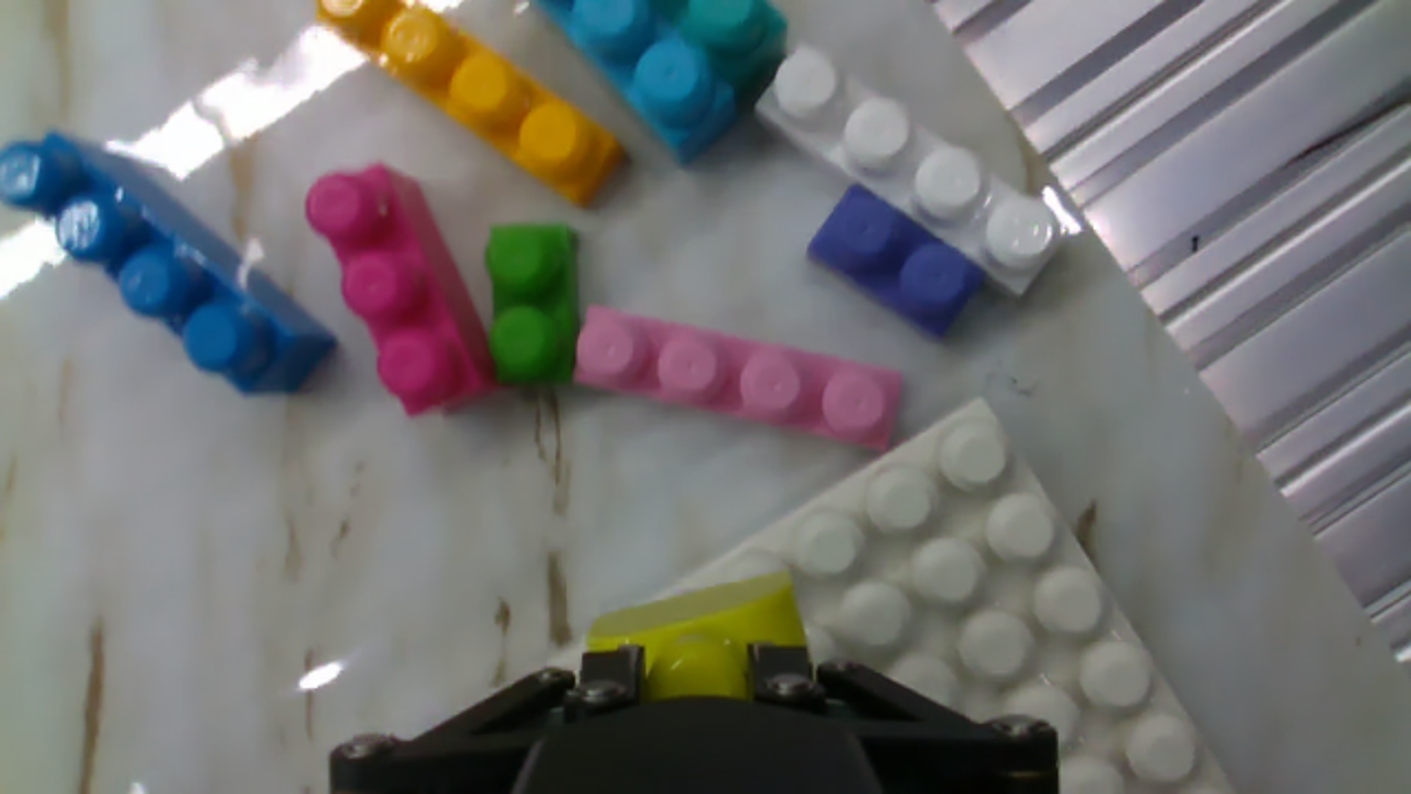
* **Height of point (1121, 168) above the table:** 0 mm.
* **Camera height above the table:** 406 mm.
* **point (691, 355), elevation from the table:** 38 mm.
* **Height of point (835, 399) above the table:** 37 mm.
